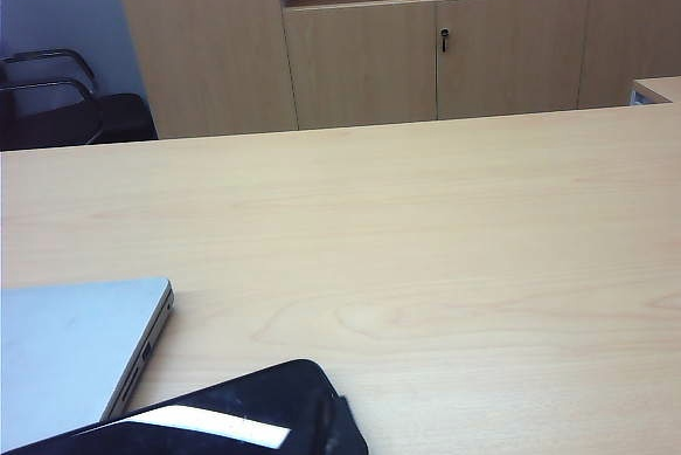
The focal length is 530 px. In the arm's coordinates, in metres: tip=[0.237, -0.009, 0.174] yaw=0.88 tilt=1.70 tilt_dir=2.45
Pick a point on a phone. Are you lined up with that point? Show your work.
Phone: at (151, 436)
Where the gripper would land if it went straight down: below the picture
Offset right in the picture ~ -0.110 m
Offset up in the picture ~ 0.114 m
Picture right, in the arm's axes = (cos(yaw), sin(yaw)) = (cos(0.88), sin(0.88)) = (0.637, 0.771)
Picture up, in the arm's axes = (-sin(yaw), cos(yaw)) = (-0.771, 0.637)
Move = offset right * picture right + offset up * picture up = -0.110 * (0.637, 0.771) + 0.114 * (-0.771, 0.637) = (-0.158, -0.012) m
New position = tip + move = (0.237, -0.009) + (-0.158, -0.012) = (0.079, -0.021) m
Length of the move = sqrt((-0.158)**2 + (-0.012)**2) = 0.158 m
Lined up (within 0.02 m)? 0.158 >= 0.02, so no
